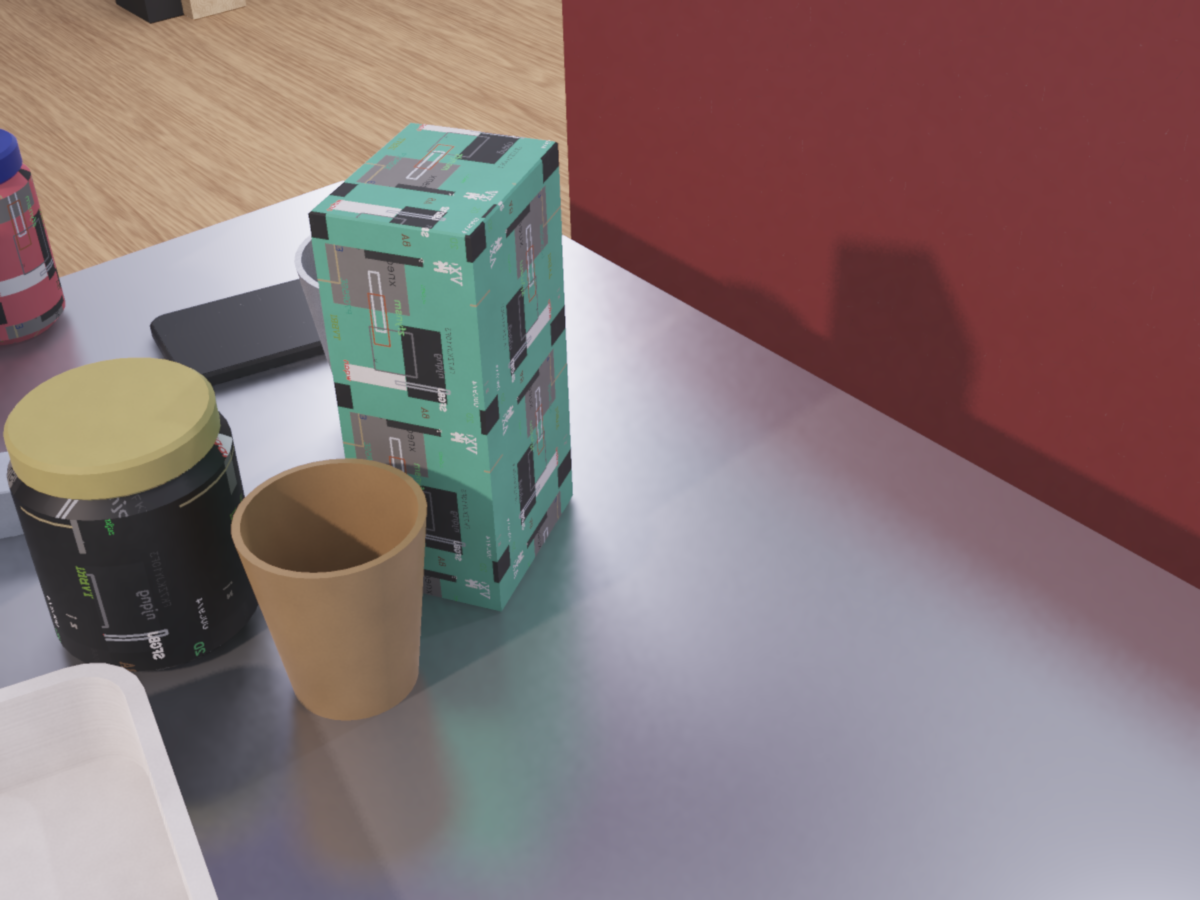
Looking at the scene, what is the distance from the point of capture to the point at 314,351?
767 millimetres

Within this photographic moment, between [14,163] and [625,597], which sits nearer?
[625,597]

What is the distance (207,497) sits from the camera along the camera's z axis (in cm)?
55.0

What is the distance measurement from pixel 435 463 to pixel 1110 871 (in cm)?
28.2

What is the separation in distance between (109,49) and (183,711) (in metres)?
2.648

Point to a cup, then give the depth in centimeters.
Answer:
(346, 613), 51.7 centimeters

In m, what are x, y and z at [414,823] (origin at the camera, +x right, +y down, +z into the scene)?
(-0.065, 0.131, 0.517)

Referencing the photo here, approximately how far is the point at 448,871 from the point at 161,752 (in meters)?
0.104

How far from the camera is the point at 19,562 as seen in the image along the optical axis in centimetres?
63.9

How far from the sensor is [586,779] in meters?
0.531

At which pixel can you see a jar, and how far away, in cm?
(131, 511), 53.2 cm

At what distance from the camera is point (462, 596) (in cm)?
60.8

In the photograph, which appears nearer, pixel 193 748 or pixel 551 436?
pixel 193 748

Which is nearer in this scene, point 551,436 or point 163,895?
point 163,895

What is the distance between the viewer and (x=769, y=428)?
0.708 m

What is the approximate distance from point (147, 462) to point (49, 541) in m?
0.052

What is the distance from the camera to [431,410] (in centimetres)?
55.6

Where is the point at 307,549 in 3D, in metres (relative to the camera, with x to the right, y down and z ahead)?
(-0.113, 0.038, 0.569)

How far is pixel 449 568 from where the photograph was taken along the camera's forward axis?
0.601m
